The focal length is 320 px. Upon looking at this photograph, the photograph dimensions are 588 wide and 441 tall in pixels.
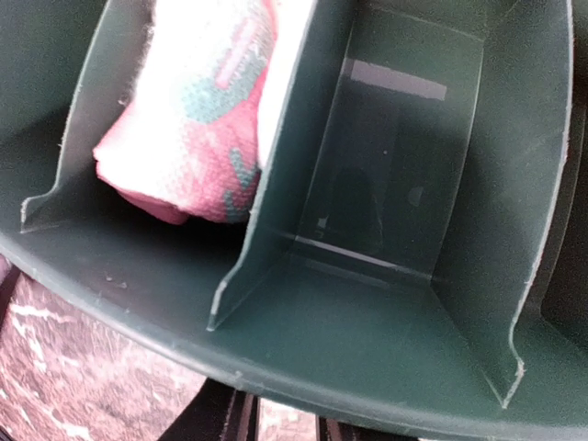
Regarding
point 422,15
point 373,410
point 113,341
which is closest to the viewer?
point 373,410

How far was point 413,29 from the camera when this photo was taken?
108mm

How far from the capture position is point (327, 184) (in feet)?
0.402

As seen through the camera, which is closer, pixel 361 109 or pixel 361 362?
pixel 361 362

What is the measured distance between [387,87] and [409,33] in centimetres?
2.8

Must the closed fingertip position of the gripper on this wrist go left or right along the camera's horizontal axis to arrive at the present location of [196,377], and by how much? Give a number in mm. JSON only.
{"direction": "left", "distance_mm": 48}

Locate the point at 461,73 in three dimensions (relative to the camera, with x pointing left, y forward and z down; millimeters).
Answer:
(-73, 107, -61)

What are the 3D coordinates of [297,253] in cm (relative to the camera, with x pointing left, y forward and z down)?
(-0.5, 11.9, 1.2)

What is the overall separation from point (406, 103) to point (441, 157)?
0.026 metres

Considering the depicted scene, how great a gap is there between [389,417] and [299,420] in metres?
0.118

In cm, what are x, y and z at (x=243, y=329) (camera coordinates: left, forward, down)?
(0.8, 5.6, 2.0)

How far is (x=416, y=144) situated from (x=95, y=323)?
0.194 m

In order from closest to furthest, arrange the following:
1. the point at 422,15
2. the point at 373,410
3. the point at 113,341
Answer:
the point at 373,410
the point at 422,15
the point at 113,341

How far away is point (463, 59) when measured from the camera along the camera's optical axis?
10.6 centimetres

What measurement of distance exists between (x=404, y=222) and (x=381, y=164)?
24mm

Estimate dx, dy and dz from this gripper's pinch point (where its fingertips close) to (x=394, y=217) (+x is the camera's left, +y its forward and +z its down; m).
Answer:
(-0.042, 0.038, -0.032)

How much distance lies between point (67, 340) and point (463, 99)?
0.855 feet

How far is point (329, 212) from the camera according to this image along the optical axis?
0.404ft

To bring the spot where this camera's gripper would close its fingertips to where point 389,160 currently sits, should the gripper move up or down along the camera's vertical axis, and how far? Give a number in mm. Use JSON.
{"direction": "up", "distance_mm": 54}

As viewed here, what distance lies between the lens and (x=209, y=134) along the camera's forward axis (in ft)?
0.242

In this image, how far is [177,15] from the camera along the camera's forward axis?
2.72 inches

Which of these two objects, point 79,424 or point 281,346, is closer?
point 281,346

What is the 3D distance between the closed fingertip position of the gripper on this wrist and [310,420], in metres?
0.090

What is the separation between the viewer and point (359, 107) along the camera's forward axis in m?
0.117

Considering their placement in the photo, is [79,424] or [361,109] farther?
[79,424]

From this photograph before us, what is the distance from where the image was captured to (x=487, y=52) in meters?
0.098

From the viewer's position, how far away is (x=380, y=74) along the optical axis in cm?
11.3
